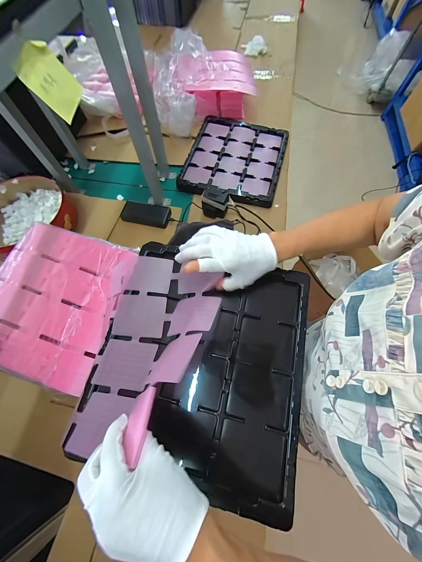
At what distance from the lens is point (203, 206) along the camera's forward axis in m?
0.671

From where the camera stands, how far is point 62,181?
69.6cm

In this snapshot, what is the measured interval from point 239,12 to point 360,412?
77.45 inches

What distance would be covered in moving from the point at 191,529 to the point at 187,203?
73.0 cm

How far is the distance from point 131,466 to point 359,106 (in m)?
2.793

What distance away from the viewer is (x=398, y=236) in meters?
0.267

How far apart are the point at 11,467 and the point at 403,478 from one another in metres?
0.662

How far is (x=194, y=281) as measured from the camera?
0.388m

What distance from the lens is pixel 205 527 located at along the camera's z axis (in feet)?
0.607

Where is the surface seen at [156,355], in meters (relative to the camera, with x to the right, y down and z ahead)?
(-0.088, 0.120, 0.337)

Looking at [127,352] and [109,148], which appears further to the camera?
[109,148]

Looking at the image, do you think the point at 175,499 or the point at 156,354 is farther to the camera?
the point at 156,354

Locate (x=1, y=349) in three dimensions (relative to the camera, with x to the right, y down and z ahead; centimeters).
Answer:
(-42.3, 13.8, 42.5)

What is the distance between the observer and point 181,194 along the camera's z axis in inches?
29.26

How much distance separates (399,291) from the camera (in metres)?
0.215

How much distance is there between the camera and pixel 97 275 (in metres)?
0.485

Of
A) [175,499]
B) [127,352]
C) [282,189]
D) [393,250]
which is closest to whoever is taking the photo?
[175,499]

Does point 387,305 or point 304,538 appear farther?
point 304,538

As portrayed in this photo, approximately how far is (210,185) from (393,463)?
72.9 centimetres

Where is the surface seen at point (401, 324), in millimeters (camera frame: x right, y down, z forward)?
(173, 40, 191)

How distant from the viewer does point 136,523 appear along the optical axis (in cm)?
17.0

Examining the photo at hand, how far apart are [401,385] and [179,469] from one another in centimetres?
21.7

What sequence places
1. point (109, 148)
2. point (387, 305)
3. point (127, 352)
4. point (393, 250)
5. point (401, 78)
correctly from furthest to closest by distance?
point (401, 78), point (109, 148), point (127, 352), point (393, 250), point (387, 305)
